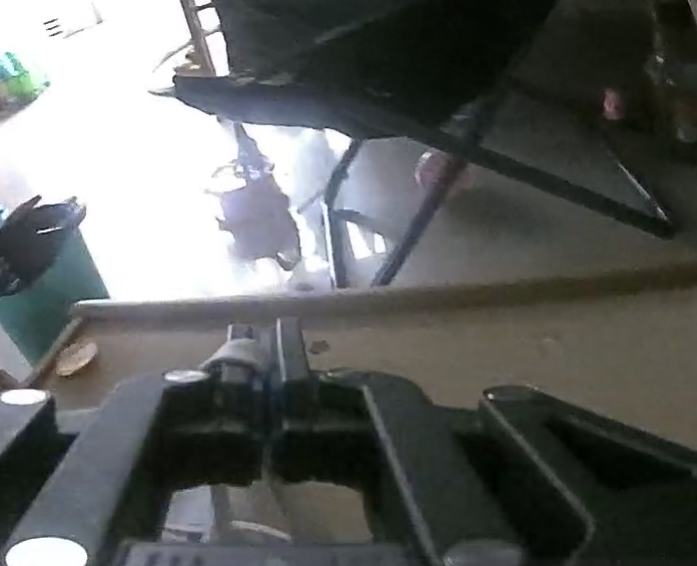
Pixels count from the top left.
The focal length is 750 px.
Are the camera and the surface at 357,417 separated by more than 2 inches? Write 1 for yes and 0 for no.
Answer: 1
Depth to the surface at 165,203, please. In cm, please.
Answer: Approx. 179.1 centimeters.
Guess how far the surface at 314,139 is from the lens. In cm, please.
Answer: Approx. 184.2 centimeters.
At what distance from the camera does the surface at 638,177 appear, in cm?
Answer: Approx. 124.0 centimeters.
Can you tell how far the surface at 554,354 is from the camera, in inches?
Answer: Approx. 14.7 inches.
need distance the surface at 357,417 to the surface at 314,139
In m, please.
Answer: Approx. 1.786 meters.
